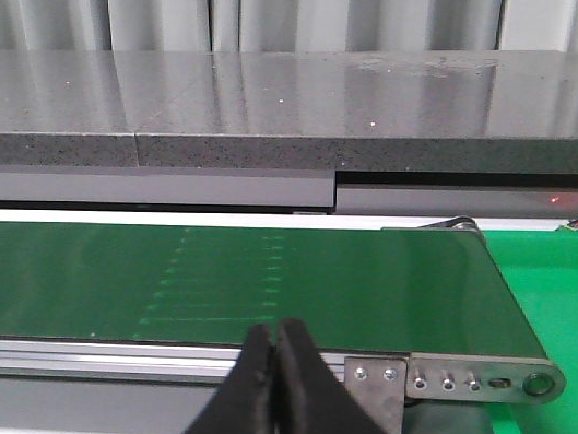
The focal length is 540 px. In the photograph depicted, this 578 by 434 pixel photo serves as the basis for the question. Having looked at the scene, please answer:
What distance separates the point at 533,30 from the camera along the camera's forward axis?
113.1 cm

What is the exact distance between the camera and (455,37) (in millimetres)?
1166

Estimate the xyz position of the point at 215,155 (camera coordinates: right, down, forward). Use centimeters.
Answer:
(-8.1, -6.8, 59.3)

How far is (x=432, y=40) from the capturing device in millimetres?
1152

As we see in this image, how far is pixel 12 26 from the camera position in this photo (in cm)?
121.4

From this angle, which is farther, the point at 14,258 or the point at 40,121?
the point at 40,121

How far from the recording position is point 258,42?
3.853ft

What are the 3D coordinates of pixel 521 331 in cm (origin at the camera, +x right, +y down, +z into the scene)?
(13.2, 6.5, 31.3)

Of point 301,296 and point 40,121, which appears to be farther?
point 40,121

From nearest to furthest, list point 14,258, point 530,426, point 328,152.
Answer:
point 530,426 < point 14,258 < point 328,152

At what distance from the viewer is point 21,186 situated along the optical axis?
2.078 ft

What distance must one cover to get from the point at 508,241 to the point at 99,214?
17.39 inches

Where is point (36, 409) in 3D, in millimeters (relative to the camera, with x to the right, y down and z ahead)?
(-166, 126, 351)

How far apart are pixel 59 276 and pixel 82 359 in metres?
0.08

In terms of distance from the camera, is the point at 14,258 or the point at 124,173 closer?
the point at 14,258

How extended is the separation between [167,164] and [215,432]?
54.9cm

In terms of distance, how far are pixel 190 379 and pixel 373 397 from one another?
0.11m

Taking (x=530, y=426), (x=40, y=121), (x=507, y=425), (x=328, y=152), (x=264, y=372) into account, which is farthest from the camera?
(x=40, y=121)

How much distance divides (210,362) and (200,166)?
0.33m

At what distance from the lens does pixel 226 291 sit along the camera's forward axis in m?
0.35

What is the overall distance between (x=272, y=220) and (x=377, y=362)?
334 millimetres

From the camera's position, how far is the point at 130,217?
0.62 m

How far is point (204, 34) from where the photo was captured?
1172 mm
